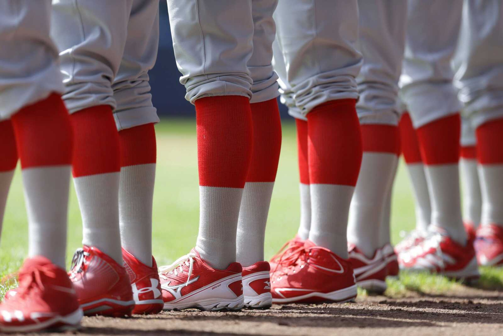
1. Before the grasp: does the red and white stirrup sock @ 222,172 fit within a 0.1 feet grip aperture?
no
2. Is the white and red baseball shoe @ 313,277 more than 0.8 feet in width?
no
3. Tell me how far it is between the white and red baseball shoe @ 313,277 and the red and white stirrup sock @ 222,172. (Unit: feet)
1.1
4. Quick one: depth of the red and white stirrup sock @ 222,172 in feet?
6.1
